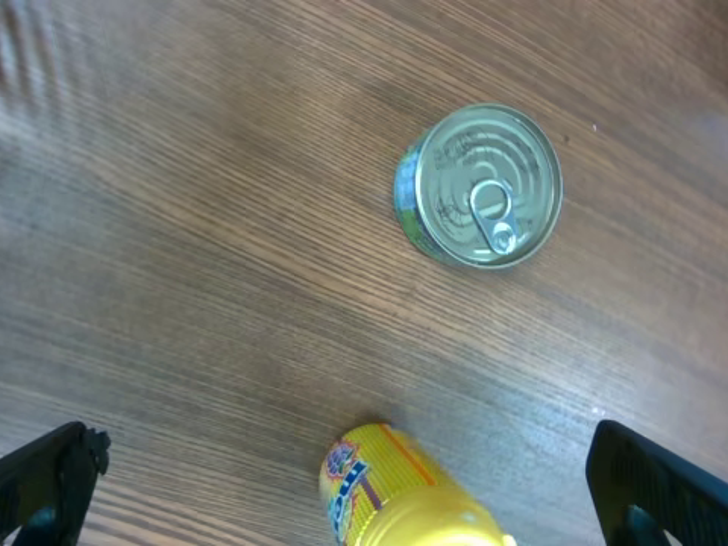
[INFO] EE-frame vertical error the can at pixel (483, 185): 0.9 cm up.
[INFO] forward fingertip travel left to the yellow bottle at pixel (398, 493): 5.8 cm.
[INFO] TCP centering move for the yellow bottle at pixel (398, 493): 2.1 cm to the right; 8.3 cm down.
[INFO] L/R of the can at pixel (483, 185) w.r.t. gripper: Right.
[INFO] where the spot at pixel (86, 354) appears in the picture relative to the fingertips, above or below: Above.
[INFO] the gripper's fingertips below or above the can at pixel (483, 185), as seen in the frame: Below.
